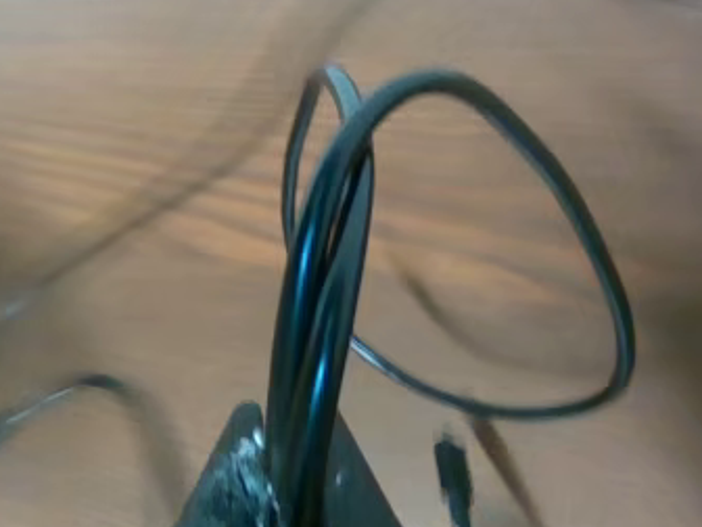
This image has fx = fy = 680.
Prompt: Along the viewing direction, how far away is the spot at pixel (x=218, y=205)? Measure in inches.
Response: 13.4 in from the camera.

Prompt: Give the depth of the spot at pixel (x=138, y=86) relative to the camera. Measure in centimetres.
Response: Roughly 39.1 cm from the viewpoint.

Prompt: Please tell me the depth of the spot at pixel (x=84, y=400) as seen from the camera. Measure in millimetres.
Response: It's 320 mm away.

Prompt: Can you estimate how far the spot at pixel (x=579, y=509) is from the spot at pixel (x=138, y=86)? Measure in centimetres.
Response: Somewhere around 31.4 cm.

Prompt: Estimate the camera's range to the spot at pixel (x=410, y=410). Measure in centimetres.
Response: It's 27.8 cm away.

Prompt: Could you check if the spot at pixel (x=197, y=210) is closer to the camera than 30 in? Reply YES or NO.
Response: YES.

